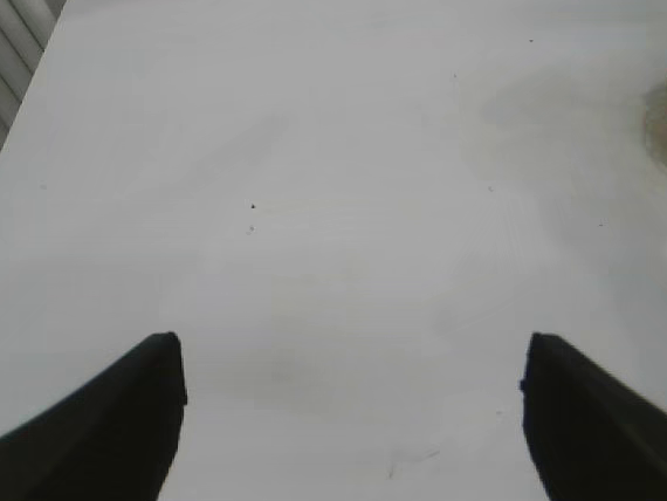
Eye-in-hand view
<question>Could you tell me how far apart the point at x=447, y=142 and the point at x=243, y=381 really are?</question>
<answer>around 23.7 centimetres</answer>
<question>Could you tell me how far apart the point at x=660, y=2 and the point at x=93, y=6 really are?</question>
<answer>around 53.0 centimetres</answer>
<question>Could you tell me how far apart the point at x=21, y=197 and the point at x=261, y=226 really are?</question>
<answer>around 18.1 centimetres</answer>
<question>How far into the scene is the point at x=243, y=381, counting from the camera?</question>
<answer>around 36.4 centimetres</answer>
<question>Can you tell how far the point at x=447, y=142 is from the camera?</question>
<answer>around 46.4 centimetres</answer>
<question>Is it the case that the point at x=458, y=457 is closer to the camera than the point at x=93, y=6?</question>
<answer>yes</answer>
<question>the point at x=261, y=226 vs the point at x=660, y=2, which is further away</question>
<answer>the point at x=660, y=2</answer>
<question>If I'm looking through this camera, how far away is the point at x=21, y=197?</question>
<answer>around 45.3 centimetres</answer>
